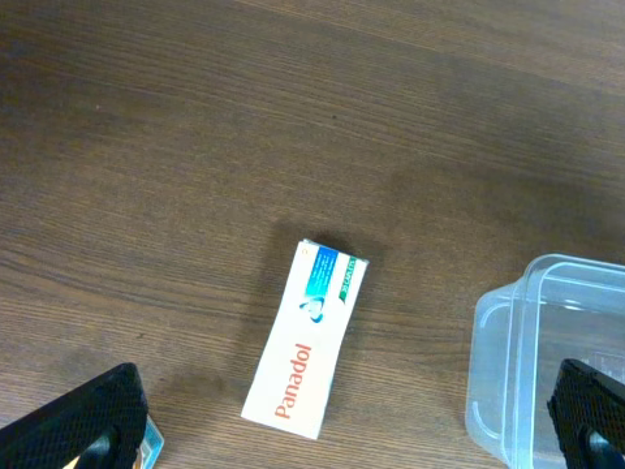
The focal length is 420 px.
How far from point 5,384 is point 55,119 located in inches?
7.66

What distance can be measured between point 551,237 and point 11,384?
0.413m

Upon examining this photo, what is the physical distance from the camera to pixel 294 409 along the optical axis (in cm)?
27.3

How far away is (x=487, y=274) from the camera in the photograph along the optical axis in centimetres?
32.9

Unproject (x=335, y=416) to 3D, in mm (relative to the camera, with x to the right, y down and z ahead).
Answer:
(17, 129, 298)

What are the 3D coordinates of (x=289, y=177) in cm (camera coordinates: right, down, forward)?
(-1.7, -4.5, 34.2)

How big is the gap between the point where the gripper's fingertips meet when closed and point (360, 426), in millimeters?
228

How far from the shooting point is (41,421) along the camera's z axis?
0.236 ft

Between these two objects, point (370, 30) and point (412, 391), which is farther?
point (370, 30)

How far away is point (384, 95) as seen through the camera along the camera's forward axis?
36.5 cm

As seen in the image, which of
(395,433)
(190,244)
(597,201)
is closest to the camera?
(395,433)

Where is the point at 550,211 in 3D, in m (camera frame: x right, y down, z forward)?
(0.204, -0.020, 0.345)

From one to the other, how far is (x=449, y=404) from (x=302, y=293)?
13.8 cm

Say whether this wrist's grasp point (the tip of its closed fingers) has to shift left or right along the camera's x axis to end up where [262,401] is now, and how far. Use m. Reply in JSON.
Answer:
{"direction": "left", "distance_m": 0.040}

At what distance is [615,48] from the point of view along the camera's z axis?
0.393 meters

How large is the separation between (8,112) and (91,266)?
14.1 cm

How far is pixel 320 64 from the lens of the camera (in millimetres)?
370

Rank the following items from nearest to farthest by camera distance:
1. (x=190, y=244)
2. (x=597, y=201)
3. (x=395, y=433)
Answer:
1. (x=395, y=433)
2. (x=190, y=244)
3. (x=597, y=201)

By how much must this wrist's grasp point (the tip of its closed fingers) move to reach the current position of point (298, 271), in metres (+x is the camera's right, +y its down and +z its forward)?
(-0.017, -0.009, 0.197)

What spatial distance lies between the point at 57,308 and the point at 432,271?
27.3cm

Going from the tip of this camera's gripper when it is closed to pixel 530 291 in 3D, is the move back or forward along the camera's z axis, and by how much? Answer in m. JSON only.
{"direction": "forward", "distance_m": 0.132}

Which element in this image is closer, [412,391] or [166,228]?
[412,391]

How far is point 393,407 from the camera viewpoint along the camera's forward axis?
11.84 inches

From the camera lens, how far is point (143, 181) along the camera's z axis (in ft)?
1.100

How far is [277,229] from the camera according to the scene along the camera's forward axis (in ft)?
1.084

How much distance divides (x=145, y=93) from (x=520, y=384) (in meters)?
0.343

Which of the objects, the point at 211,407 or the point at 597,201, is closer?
the point at 211,407
